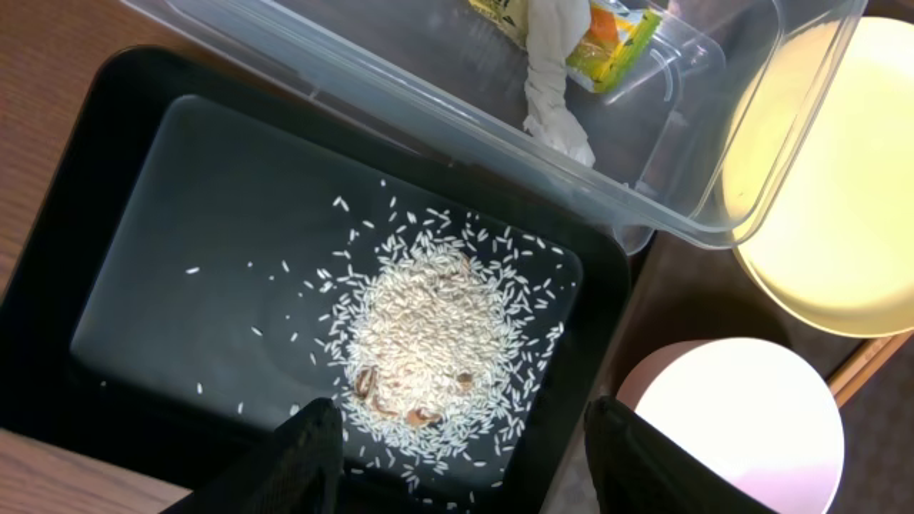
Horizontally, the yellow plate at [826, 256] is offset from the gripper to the right.
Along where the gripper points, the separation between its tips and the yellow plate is one hundred eighty-seven millimetres.
